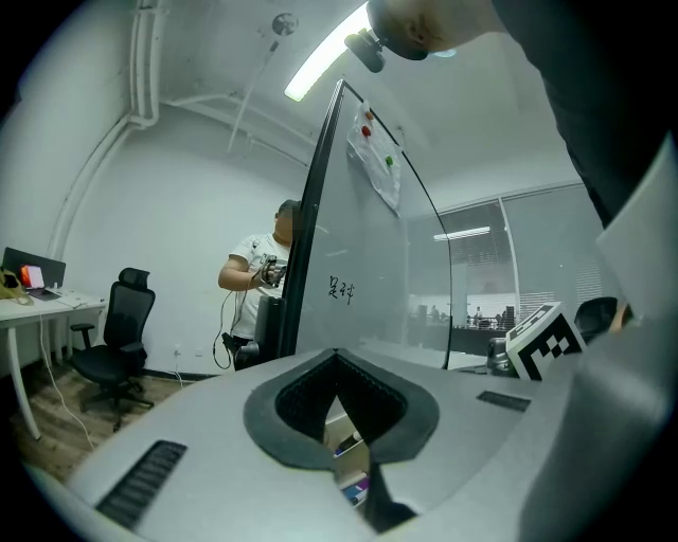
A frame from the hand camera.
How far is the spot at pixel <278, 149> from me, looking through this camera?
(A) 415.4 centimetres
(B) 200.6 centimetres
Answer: B
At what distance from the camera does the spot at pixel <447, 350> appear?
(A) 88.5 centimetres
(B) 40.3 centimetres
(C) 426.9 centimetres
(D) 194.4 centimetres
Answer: A
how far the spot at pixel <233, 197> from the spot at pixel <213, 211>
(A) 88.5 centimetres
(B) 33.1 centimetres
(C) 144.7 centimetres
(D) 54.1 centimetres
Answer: B
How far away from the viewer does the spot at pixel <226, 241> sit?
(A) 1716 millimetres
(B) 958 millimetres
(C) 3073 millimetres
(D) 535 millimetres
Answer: A
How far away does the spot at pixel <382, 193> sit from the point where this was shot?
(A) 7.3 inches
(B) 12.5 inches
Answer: B
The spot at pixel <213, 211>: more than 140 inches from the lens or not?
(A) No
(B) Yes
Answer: A
